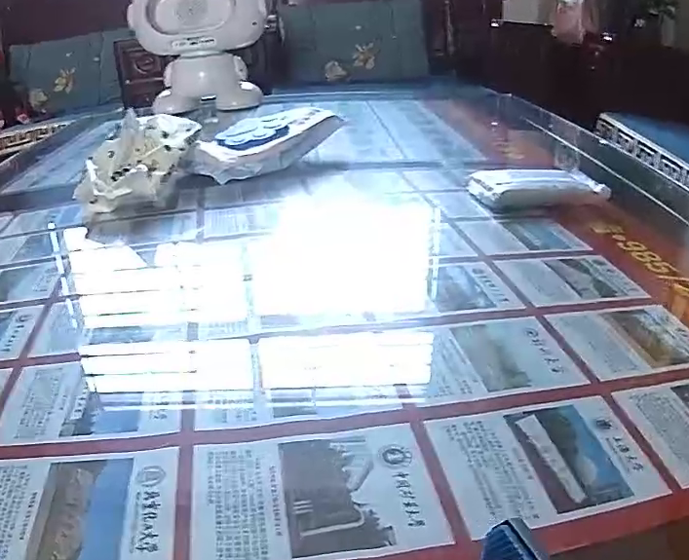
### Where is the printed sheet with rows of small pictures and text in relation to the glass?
The printed sheet is under the glass.

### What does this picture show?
A glass-topped table with a printed poster under the glass, a few packs and a crumpled wrapper on it, and a white robot-shaped toy at the far end.

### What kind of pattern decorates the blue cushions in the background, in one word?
Floral

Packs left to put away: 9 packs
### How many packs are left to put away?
9 packs

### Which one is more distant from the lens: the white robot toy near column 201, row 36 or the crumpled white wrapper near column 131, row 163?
the white robot toy

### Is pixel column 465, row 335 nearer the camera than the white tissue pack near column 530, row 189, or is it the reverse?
pixel column 465, row 335

